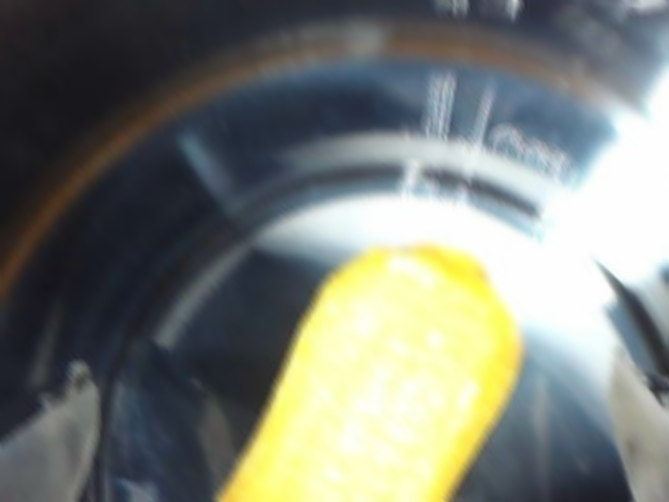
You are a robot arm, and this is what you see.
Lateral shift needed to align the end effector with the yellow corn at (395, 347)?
0.007 m to the right
